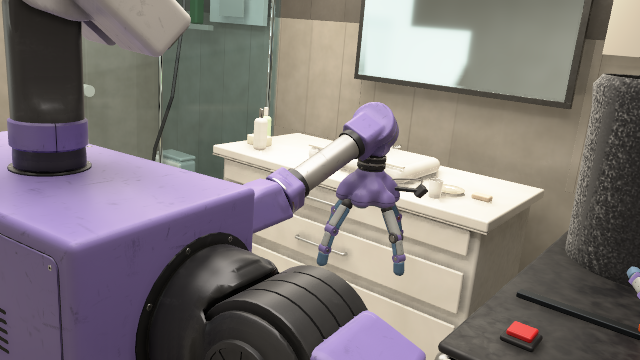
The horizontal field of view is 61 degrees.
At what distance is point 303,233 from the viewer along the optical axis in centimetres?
291.8

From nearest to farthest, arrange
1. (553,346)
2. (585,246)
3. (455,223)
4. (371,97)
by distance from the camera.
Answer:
(553,346), (585,246), (455,223), (371,97)

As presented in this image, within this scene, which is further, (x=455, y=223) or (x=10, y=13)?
(x=455, y=223)

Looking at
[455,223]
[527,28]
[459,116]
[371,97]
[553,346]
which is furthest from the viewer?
[371,97]

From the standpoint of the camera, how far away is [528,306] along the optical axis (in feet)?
4.36

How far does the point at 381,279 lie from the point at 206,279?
2.31 metres

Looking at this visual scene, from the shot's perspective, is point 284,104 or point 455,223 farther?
point 284,104

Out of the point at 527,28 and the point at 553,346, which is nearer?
the point at 553,346

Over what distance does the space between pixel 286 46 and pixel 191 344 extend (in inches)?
152.68

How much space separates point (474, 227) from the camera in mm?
2279

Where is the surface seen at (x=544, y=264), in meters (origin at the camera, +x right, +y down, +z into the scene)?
(0.659, 0.248, 1.596)

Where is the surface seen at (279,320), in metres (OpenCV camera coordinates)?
(-0.027, 0.092, 0.357)

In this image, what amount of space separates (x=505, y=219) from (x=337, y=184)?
0.80m

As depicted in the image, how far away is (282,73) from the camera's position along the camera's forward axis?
13.651ft

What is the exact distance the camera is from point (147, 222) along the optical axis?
38.6cm

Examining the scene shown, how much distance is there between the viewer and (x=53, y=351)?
364 mm

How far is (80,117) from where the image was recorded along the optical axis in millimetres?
483

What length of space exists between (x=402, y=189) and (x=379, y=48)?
2473mm

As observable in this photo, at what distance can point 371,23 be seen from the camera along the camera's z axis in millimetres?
3451

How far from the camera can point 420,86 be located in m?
3.31

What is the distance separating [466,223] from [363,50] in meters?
1.63

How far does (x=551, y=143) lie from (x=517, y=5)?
2.546ft

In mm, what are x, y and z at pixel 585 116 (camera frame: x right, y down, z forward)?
(1416, -339, 2898)
